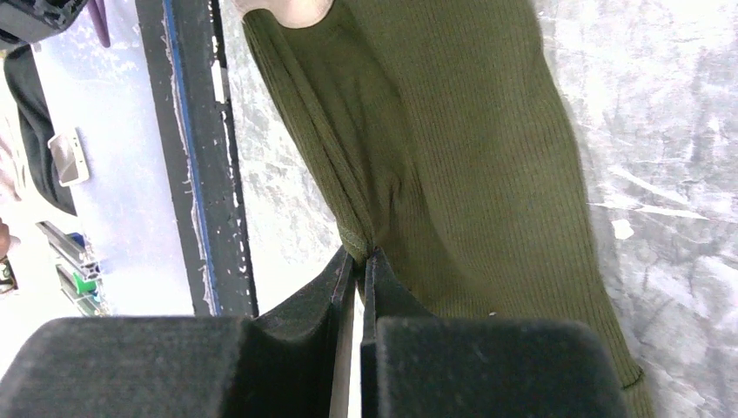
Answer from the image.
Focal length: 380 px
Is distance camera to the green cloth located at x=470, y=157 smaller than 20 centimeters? Yes
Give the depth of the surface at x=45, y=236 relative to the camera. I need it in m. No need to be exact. ~0.85 meters
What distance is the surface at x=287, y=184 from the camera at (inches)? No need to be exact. ~10 inches
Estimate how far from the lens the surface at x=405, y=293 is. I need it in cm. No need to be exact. ~9 centimeters
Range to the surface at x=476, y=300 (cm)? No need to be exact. ~17 centimeters
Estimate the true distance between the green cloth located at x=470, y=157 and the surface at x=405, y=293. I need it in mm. ~82 millimeters
